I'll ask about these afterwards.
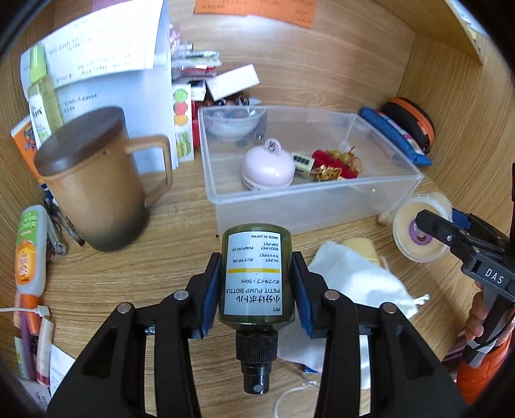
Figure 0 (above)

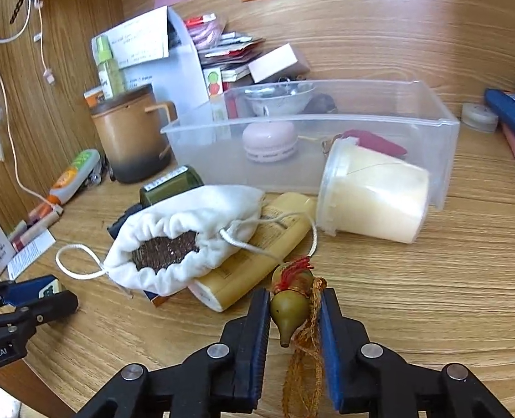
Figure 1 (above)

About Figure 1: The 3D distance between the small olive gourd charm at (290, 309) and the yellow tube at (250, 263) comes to 6.0 centimeters.
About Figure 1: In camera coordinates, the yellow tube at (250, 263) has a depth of 16.1 centimeters.
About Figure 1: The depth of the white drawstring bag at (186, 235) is 14.6 centimeters.
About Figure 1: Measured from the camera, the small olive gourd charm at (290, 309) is 10.3 centimeters away.
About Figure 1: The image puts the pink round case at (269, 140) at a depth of 22.5 centimeters.
